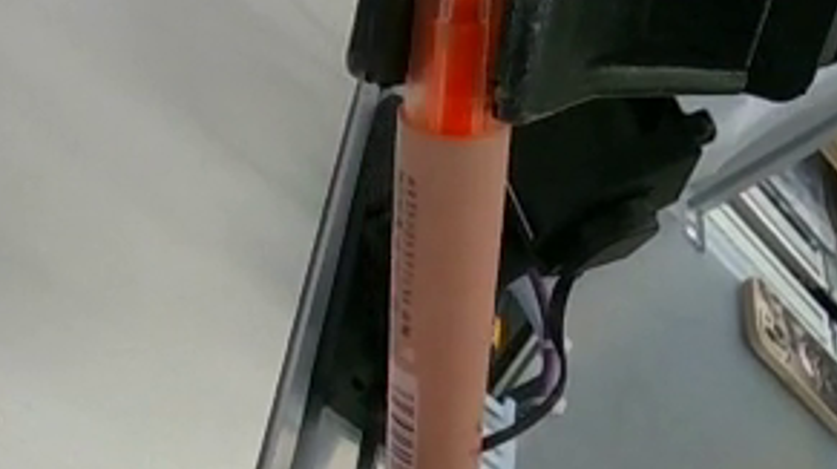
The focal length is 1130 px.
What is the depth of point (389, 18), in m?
0.098
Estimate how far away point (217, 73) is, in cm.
48.2
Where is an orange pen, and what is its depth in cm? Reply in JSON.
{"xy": [455, 142], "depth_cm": 10.5}
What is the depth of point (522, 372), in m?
0.500
